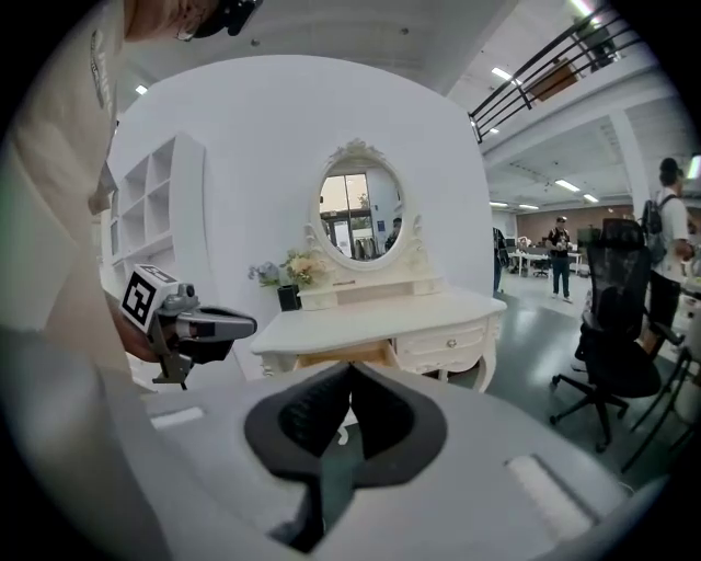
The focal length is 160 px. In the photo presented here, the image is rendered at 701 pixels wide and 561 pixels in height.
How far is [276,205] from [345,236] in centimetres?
43.7

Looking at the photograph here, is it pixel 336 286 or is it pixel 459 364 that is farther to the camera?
pixel 336 286

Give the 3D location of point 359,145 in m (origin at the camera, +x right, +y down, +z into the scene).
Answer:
(0.045, -0.733, 0.756)

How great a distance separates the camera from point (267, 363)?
52.0cm

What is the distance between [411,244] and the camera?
0.893 meters

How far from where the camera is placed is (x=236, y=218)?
856mm

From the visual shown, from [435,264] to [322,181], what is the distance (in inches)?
31.46

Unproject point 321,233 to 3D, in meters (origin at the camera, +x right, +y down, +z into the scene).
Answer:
(-0.158, -0.240, 0.846)

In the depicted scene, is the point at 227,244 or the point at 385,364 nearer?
the point at 385,364

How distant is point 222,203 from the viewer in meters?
0.837

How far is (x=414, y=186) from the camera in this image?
0.852 metres

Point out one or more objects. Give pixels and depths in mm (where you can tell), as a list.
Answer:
- table (383, 321): 596 mm
- oval mirror (362, 216)
- open drawer (342, 356): 595 mm

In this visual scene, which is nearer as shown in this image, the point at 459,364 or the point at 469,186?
the point at 459,364

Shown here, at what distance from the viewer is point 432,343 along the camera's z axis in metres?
0.543

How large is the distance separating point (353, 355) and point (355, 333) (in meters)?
0.137

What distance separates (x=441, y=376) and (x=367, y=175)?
1478 millimetres

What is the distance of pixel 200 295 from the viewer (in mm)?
806

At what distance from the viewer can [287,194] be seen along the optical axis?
0.844m
